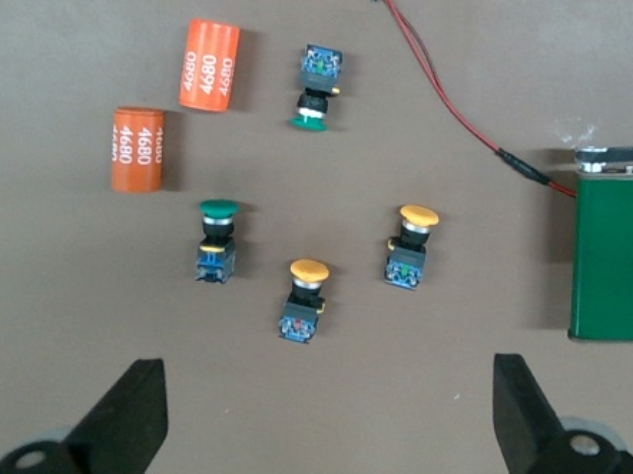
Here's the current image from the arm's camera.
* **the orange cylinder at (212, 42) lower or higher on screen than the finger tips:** higher
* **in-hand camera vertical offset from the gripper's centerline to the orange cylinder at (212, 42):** up 13.9 cm
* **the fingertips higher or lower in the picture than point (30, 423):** higher
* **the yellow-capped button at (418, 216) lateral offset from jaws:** right 5.9 cm
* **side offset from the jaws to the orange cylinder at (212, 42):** left 13.2 cm
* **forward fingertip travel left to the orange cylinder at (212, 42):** 35.4 cm
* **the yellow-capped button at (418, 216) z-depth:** 53.8 cm
